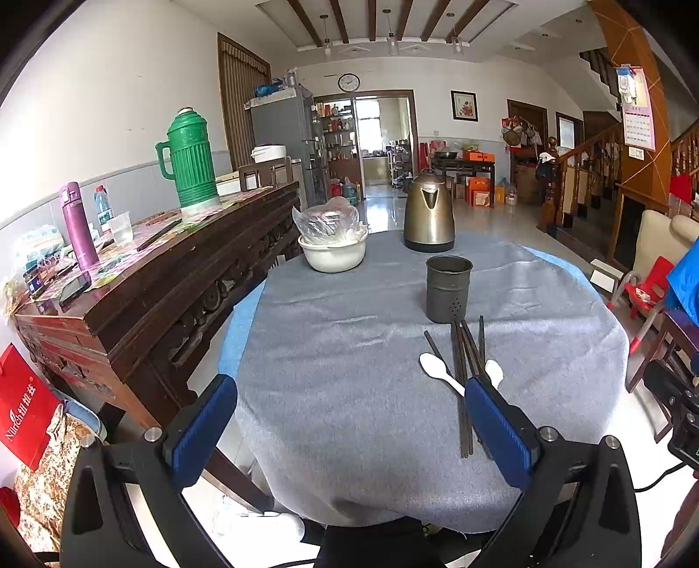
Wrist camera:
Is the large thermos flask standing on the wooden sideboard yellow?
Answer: No, the large thermos flask on the sideboard is green.
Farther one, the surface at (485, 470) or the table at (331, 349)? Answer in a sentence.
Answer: In this photo, of the surface at (485, 470) and the table at (331, 349), the more distant one is the table at (331, 349).
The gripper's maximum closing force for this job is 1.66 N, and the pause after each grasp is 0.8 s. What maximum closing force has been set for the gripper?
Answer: The maximum closing force is set to 1.66 N.
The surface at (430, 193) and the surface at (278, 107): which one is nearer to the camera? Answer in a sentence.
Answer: Between the surface at (430, 193) and the surface at (278, 107), the one more in the foreground is the surface at (430, 193).
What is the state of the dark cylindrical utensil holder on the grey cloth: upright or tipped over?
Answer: It is upright.
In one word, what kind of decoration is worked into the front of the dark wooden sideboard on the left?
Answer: Carving
